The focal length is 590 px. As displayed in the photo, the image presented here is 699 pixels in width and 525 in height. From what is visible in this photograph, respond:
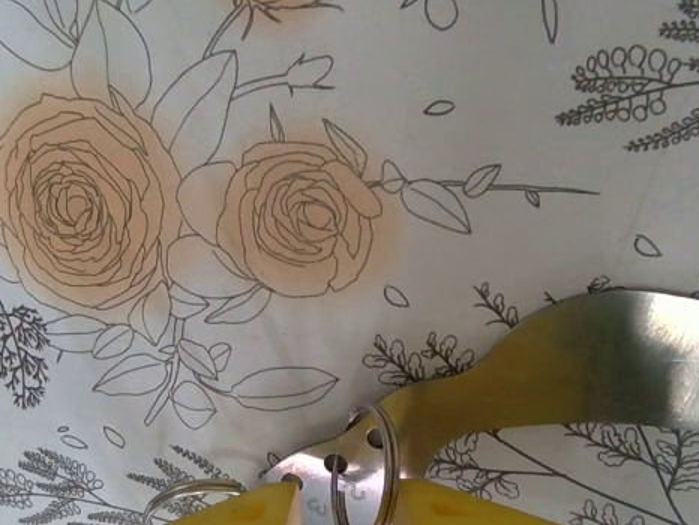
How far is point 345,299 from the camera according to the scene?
0.320 ft

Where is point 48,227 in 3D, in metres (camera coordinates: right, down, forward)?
(-0.056, -0.007, 0.108)

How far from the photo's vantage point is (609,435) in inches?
3.65

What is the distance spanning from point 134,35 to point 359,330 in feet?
0.20

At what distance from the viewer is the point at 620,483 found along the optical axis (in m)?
0.09

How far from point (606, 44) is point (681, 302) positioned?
0.125ft

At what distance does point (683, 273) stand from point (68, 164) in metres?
0.10

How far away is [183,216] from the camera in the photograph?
0.10 metres

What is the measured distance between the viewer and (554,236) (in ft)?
0.29

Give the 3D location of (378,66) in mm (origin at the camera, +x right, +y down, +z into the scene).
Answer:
(4, -29, 88)

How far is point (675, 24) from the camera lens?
0.08 metres

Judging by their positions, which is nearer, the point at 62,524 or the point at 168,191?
the point at 168,191

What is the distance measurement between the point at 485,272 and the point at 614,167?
0.93 inches

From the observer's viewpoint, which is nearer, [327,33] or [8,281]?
[327,33]

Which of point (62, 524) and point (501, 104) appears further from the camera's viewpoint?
point (62, 524)

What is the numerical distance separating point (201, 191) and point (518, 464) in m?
0.07

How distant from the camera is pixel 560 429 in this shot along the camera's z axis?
0.09 metres

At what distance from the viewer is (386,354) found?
0.10m

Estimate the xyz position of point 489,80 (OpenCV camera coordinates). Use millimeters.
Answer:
(20, -26, 85)

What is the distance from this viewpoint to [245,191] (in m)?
0.10
